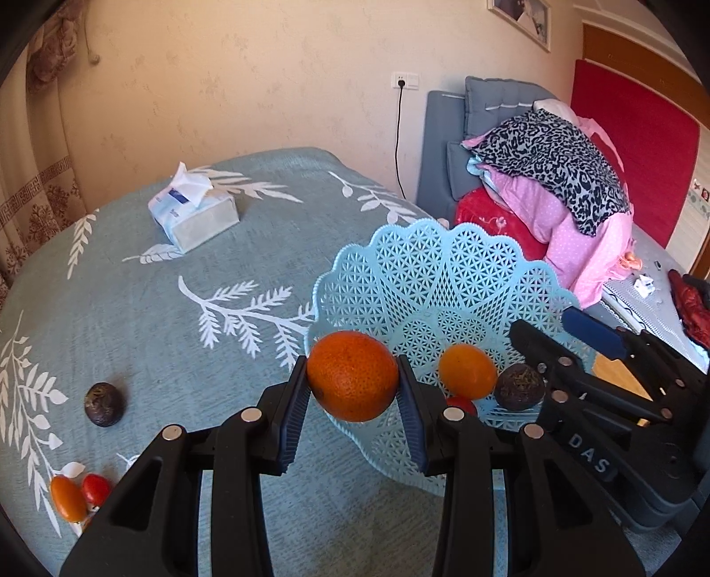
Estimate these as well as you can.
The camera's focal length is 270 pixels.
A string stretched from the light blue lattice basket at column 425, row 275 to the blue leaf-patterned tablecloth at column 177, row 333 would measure 23.4 cm.
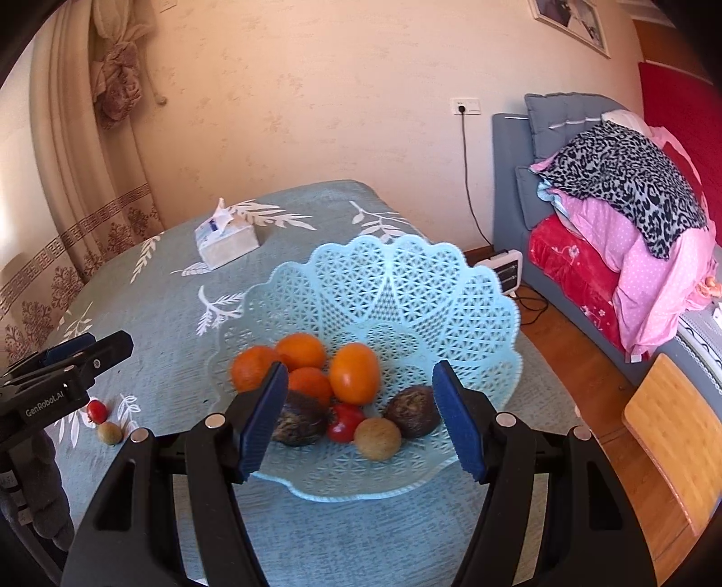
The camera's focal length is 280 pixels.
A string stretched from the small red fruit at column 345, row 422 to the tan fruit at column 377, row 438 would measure 2.6 cm.
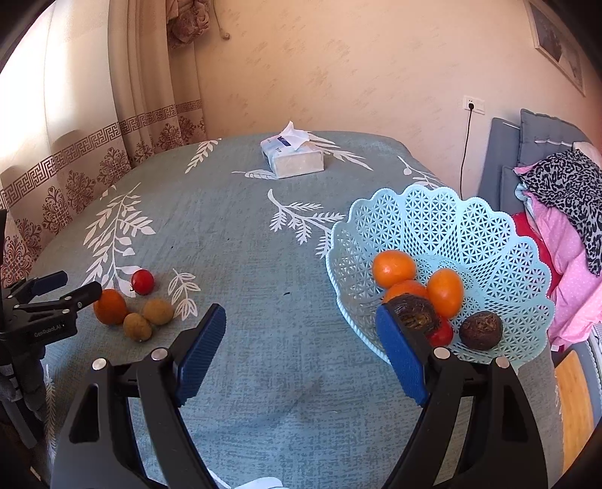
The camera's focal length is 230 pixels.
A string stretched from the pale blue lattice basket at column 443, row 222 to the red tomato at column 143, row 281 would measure 34.0 cm.
